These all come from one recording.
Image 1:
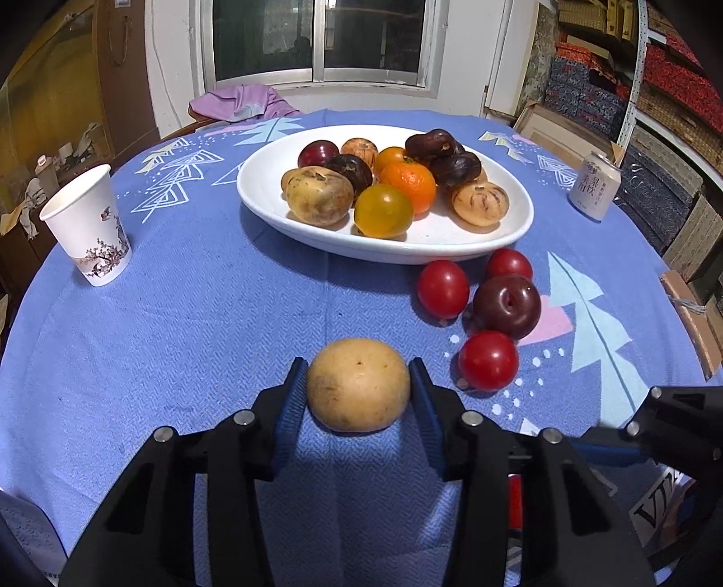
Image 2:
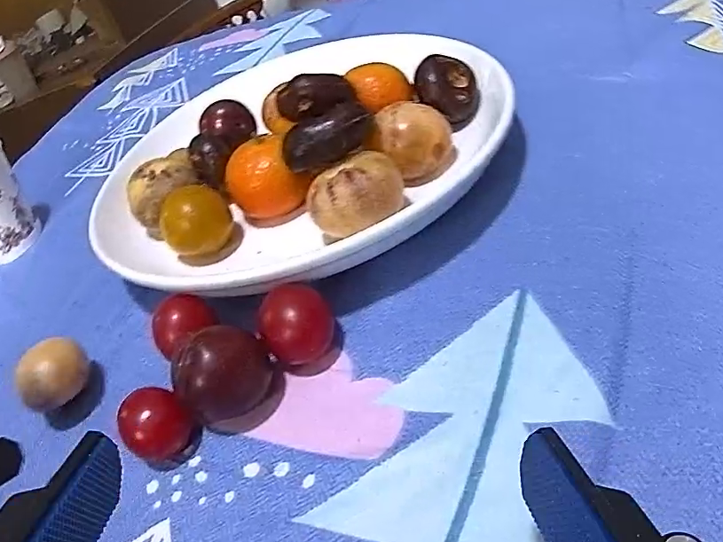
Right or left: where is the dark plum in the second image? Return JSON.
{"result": "left"}
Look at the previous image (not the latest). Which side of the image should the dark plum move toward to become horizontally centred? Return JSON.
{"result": "left"}
